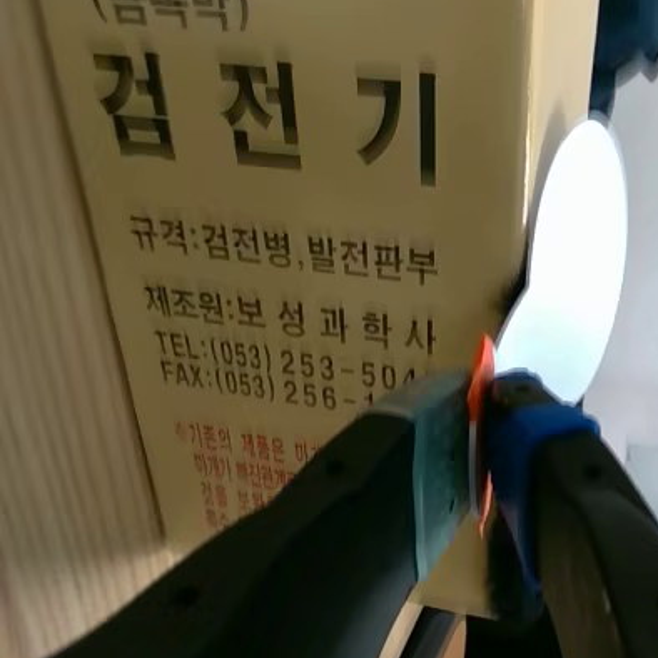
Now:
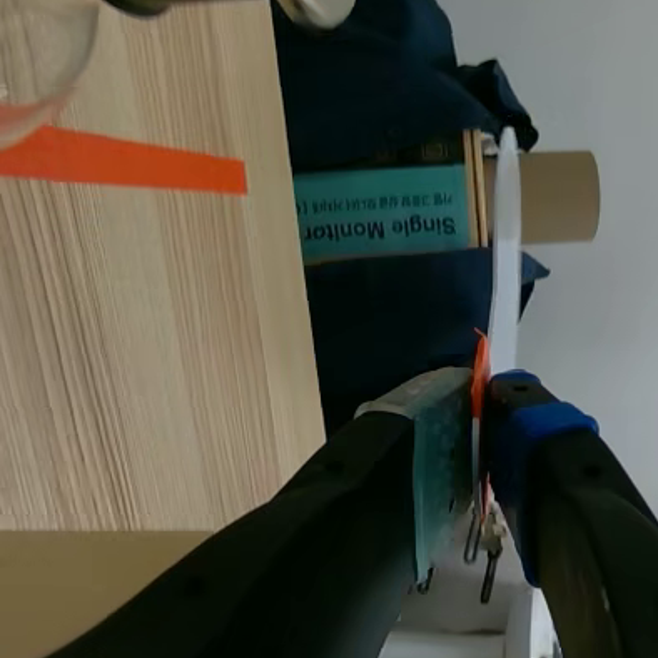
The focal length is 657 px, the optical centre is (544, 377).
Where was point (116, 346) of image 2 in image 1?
out of view
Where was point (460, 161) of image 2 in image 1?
out of view
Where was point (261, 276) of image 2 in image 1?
out of view
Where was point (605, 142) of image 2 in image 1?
out of view
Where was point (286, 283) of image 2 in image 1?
out of view
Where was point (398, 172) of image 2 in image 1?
out of view
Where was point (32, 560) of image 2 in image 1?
out of view
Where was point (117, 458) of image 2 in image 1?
out of view
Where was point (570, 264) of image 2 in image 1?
out of view
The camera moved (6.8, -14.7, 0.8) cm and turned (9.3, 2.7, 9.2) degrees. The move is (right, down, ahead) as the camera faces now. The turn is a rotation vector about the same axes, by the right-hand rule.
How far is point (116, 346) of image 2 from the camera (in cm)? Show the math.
Match in image 1: out of view, so can't triangulate
Depth ≈ 26.9 cm
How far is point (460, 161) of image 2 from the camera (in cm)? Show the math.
Match in image 1: out of view, so can't triangulate
Depth ≈ 51.1 cm
